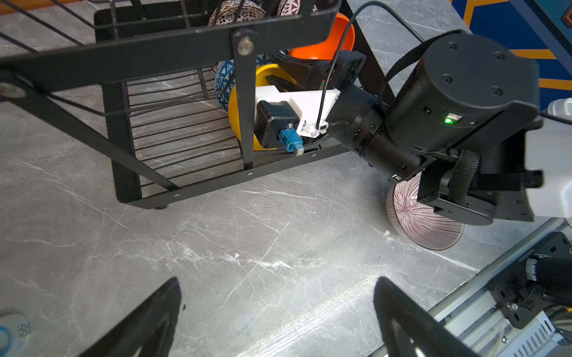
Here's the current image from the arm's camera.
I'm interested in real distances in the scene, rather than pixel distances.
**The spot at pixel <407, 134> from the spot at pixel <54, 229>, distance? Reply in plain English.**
The distance from the spot at pixel <407, 134> to the spot at pixel <54, 229> is 43.5 centimeters.

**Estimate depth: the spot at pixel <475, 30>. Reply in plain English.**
The spot at pixel <475, 30> has a depth from the camera of 55.5 centimeters.

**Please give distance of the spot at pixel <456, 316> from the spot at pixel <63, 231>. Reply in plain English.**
From the spot at pixel <456, 316> to the spot at pixel <63, 231> it is 58.6 centimeters.

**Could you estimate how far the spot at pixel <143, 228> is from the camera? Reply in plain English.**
Along the camera's viewing axis, the spot at pixel <143, 228> is 28.5 centimeters out.

